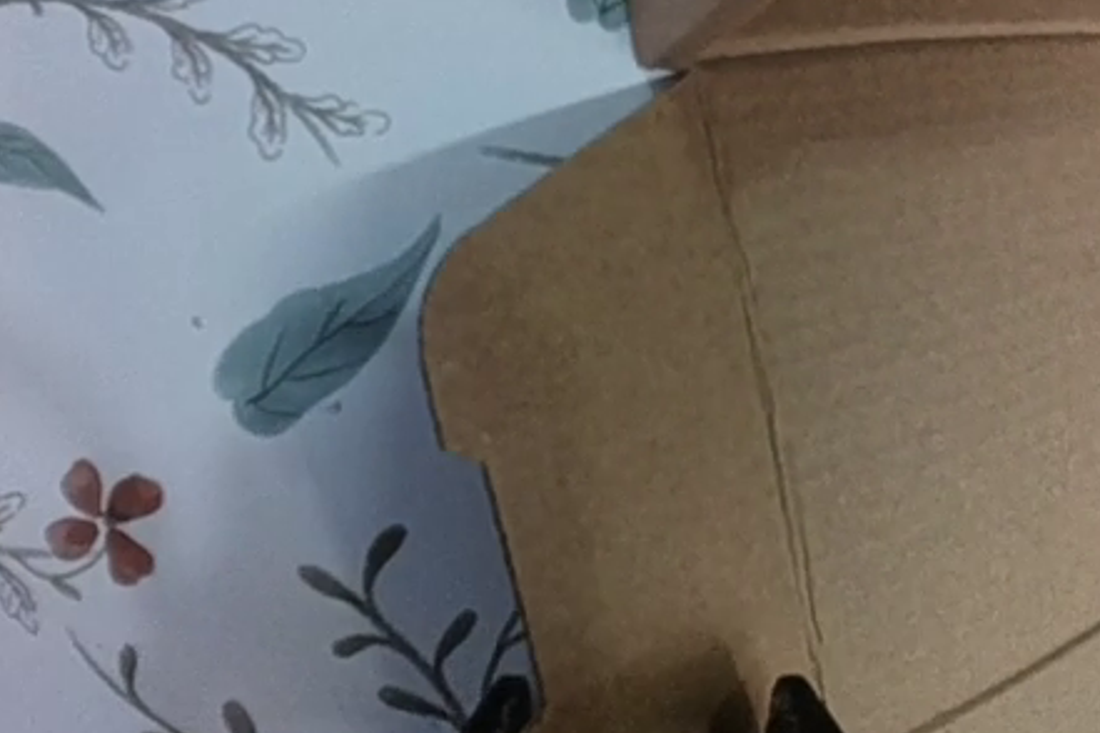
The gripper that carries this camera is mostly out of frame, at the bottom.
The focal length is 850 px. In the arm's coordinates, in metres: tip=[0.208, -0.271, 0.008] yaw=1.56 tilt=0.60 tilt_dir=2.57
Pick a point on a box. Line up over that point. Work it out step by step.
Box: at (881, 377)
Spot straight below the gripper: (634, 700)
Offset right in the picture ≈ 0.036 m
Offset up in the picture ≈ 0.040 m
Picture right, in the arm's axes = (cos(yaw), sin(yaw)) = (cos(1.56), sin(1.56)) = (0.011, 1.000)
Picture up, in the arm's axes = (-sin(yaw), cos(yaw)) = (-1.000, 0.011)
Move = offset right * picture right + offset up * picture up = 0.036 * (0.011, 1.000) + 0.040 * (-1.000, 0.011) = (-0.040, 0.036) m
Goal = tip + move = (0.208, -0.271) + (-0.040, 0.036) = (0.168, -0.235) m
Length of the move = sqrt((-0.040)^2 + 0.036^2) = 0.054 m
Lined up already (within 0.02 m)? 0.054 >= 0.02, so no
